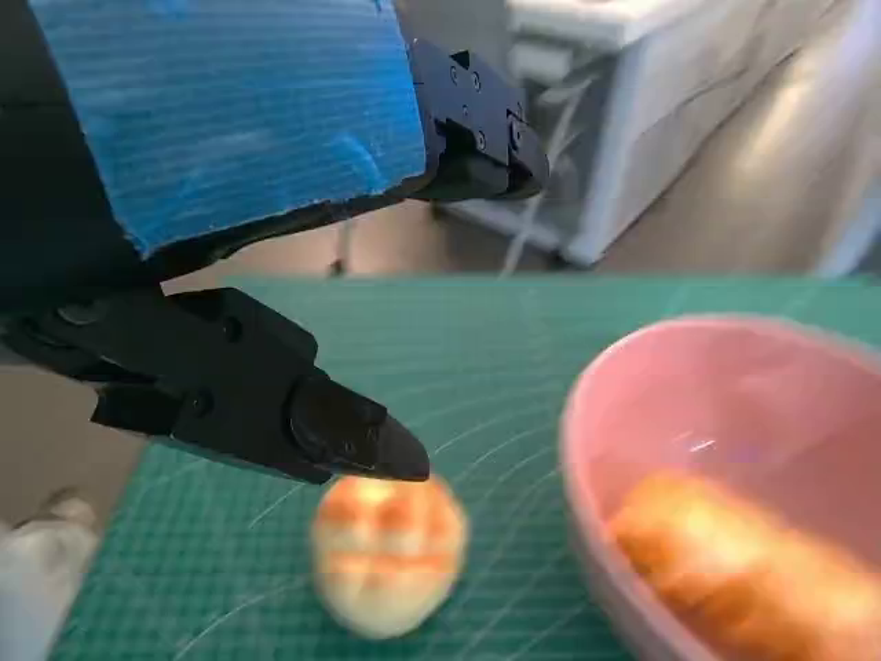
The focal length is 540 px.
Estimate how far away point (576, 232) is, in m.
1.45
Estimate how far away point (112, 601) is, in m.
0.25
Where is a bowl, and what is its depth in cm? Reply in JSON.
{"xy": [763, 406], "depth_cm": 29.0}
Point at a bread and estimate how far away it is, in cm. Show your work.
Position in the image: (390, 540)
Opposite edges: (314, 557), (463, 557)
Apparent size = 463 - 314 = 149 px
Physical size ≈ 6.7 cm
Distance = focal length · physical size / apparent size = 540 · 6.7 / 149 = 24.3 cm
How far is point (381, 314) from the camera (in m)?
0.42
